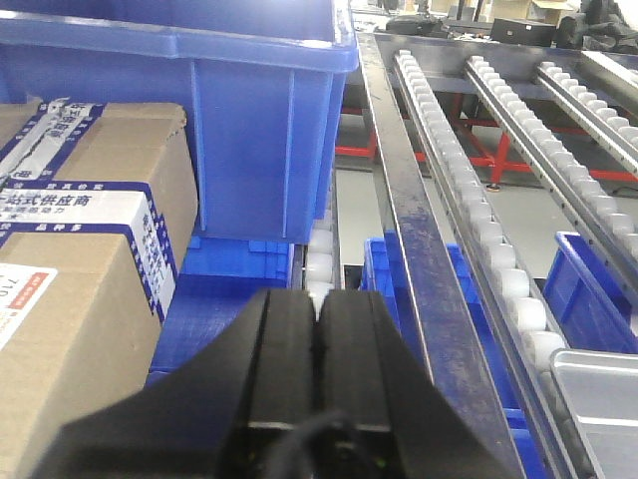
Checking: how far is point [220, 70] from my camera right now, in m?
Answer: Roughly 0.324 meters.
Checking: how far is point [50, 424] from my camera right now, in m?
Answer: Roughly 0.190 meters.
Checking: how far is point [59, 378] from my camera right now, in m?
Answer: Roughly 0.194 meters.
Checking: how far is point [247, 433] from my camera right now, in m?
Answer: Roughly 0.075 meters.
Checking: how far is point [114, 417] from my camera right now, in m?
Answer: Roughly 0.065 meters.
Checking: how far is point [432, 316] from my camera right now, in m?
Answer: Roughly 0.334 meters.
